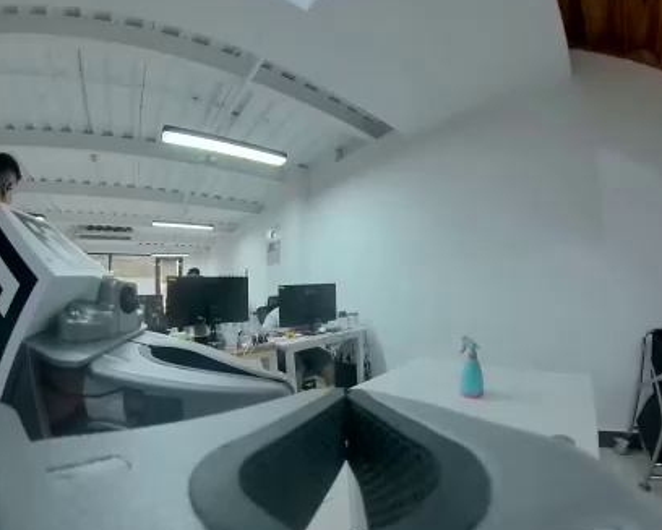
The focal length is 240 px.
What depth would a depth sensor at the camera report for pixel <541, 362>?
Answer:
1.20 m
How far is pixel <469, 346> to pixel <537, 276>?
Answer:
1.04 m
How far is pixel <531, 252> from pixel <393, 188>?
Answer:
1.32 m
Pixel <469, 346> and pixel <195, 117>: which of them is farther from the lens?
Answer:
Pixel <195, 117>
